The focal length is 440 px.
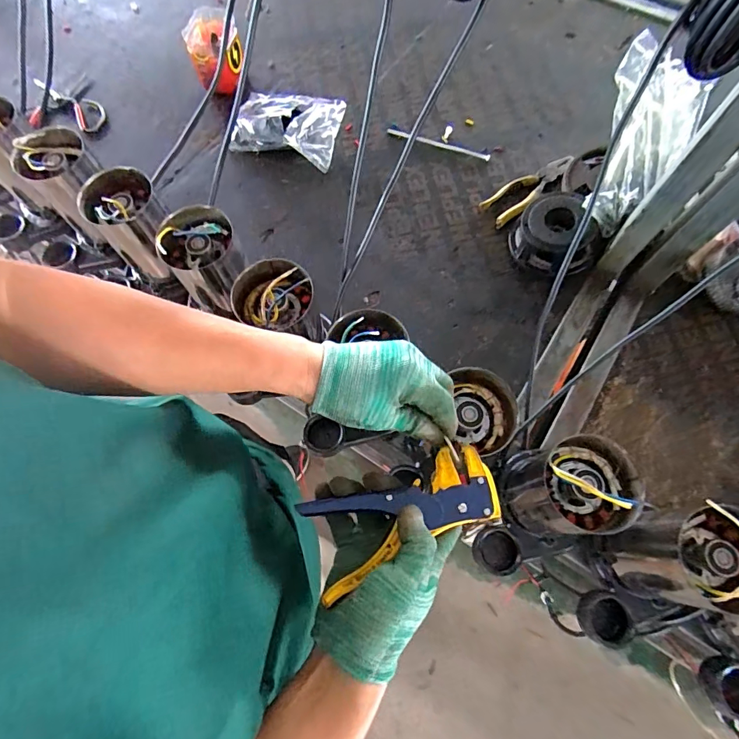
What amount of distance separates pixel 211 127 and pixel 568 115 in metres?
0.653

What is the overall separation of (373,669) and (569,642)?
1.136 meters

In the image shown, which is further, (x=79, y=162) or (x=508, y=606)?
(x=508, y=606)

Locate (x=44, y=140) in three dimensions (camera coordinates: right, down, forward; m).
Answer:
(-0.433, -0.305, 0.584)

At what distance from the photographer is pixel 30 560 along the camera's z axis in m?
0.187

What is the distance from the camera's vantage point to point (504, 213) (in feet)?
2.363

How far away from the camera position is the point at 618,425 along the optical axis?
23.92 inches

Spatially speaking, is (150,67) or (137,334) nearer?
(137,334)

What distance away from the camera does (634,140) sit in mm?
646

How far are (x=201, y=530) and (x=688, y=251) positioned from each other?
656 mm

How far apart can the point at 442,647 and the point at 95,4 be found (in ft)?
5.584

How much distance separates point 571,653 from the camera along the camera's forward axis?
1.160 m

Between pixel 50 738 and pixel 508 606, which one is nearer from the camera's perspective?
pixel 50 738

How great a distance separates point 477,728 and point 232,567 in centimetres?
119.3

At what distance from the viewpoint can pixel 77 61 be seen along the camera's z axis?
0.852 metres

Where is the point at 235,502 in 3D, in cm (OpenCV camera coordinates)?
(-10.0, 9.9, 32.7)

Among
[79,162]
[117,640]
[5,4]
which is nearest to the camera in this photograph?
[117,640]

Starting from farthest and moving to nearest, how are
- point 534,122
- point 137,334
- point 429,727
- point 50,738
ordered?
1. point 429,727
2. point 534,122
3. point 137,334
4. point 50,738

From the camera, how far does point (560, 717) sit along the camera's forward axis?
110.4cm

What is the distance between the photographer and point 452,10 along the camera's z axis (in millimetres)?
883

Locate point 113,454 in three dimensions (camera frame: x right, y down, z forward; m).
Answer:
(-0.158, 0.052, 0.270)

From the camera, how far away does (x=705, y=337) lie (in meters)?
0.644

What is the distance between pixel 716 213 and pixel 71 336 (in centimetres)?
67.3
